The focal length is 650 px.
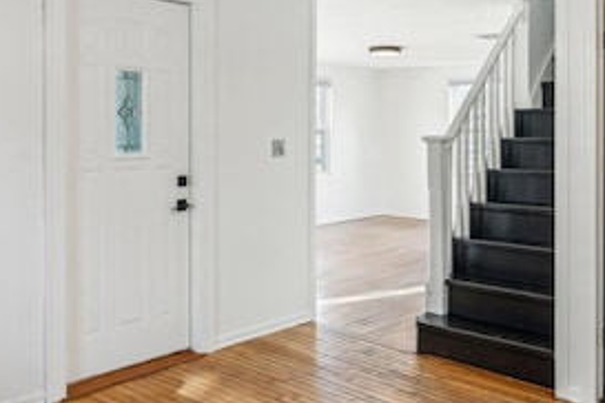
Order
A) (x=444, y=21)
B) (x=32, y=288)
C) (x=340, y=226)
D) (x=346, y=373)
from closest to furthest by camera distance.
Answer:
(x=32, y=288) → (x=346, y=373) → (x=444, y=21) → (x=340, y=226)

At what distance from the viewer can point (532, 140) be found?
13.8ft

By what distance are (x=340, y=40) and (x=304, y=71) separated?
3.02 m

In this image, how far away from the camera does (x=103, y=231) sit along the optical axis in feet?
11.4

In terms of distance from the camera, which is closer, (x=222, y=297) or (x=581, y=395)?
(x=581, y=395)

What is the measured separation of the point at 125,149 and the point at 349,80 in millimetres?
6534

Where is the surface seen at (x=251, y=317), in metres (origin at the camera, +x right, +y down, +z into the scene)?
(-0.33, 0.74, 4.25)

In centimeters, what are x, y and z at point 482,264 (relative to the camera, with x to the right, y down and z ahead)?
(109, 37, 402)

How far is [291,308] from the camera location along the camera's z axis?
451 cm

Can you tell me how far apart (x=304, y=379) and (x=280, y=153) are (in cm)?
150

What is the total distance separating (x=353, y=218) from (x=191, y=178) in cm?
625

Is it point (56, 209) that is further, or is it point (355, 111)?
point (355, 111)

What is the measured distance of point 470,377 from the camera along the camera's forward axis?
3599 millimetres

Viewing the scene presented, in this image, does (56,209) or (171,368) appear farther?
(171,368)

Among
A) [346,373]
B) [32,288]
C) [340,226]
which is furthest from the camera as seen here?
[340,226]

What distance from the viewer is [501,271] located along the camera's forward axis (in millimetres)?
3941

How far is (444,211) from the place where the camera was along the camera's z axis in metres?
4.05

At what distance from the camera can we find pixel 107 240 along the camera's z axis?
350 centimetres

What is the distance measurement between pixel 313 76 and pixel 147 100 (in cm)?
143

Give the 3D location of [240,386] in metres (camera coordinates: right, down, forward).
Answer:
(-0.33, 0.96, 3.47)

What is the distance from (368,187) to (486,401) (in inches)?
276

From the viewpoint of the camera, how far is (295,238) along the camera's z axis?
4.52m

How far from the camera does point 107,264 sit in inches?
138
